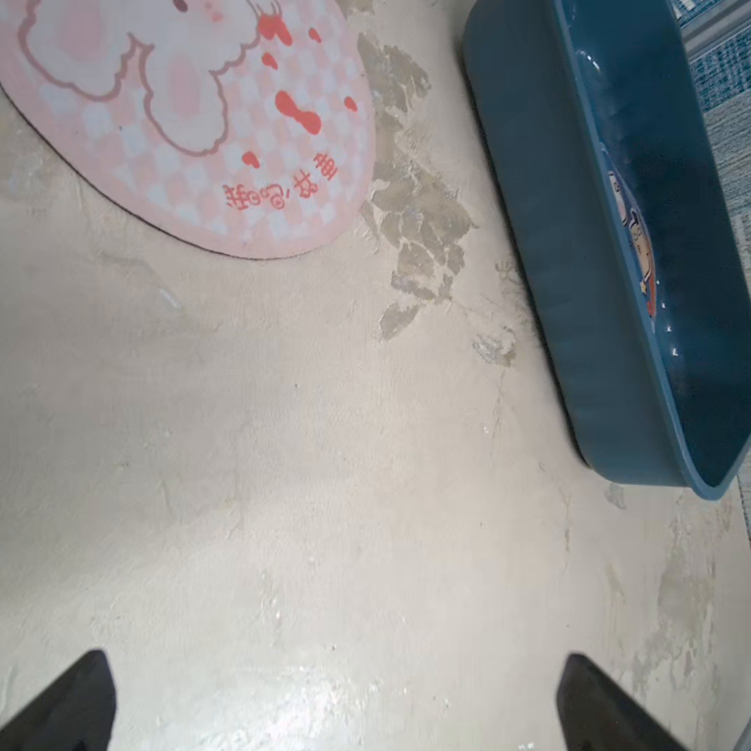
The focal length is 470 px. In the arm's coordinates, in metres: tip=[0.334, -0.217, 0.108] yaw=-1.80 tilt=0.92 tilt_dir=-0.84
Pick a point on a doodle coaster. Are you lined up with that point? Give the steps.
Doodle coaster: at (203, 103)
Where the gripper would land, going straight down: (196, 620)
Error right in the image: about -0.014 m
Error up in the image: about 0.185 m
Image right, in the arm's axes = (cos(yaw), sin(yaw)) = (cos(-1.80), sin(-1.80)) = (-0.227, -0.974)
Image up, in the arm's axes = (-sin(yaw), cos(yaw)) = (0.974, -0.227)
Move = error right * image right + error up * image up = -0.014 * (-0.227, -0.974) + 0.185 * (0.974, -0.227) = (0.183, -0.028) m
Goal = tip + move = (0.334, -0.217) + (0.183, -0.028) = (0.517, -0.245) m
Length of the move = sqrt(0.183^2 + (-0.028)^2) = 0.185 m
Lined up (within 0.02 m)? 0.185 >= 0.02, so no
